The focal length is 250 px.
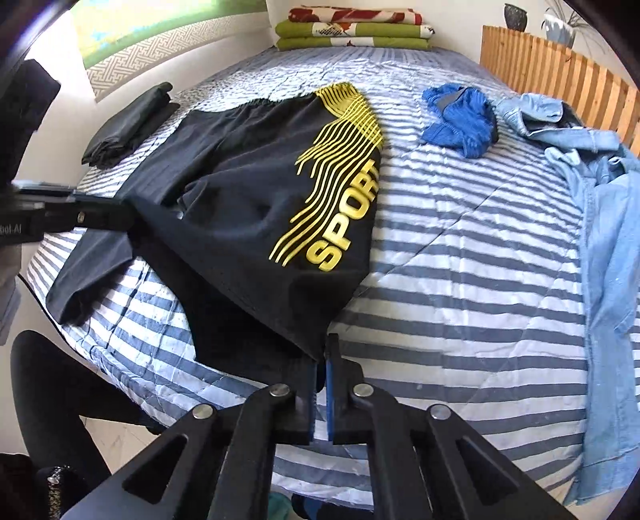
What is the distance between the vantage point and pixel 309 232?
0.19 metres

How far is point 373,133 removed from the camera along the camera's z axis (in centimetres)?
24.6

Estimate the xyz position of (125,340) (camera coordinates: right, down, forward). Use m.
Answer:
(-0.182, 0.058, 0.172)

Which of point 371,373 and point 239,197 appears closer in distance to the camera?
point 371,373

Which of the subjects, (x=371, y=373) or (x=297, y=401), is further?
(x=371, y=373)

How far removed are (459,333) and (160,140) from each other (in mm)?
640

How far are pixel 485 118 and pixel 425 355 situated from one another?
0.30 m

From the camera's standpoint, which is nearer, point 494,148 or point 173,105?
point 494,148

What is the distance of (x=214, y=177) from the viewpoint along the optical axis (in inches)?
9.04

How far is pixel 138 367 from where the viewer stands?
0.512 ft

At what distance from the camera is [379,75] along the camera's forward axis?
0.43 meters

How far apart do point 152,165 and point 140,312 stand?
30.6 centimetres

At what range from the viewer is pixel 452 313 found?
0.15m

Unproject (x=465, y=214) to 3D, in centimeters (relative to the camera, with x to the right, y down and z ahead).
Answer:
(13.4, -5.8, 19.1)

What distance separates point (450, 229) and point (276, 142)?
0.23 metres

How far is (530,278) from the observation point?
0.15 metres

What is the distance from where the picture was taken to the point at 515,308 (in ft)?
0.47

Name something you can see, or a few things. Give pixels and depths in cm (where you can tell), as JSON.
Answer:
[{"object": "blue striped garment", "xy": [459, 116], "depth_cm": 22.6}, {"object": "folded black garment", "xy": [128, 124]}, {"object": "pants", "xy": [256, 208], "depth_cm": 21.3}, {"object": "bed", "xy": [459, 280], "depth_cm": 16.1}, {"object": "light denim shirt", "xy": [600, 208]}]
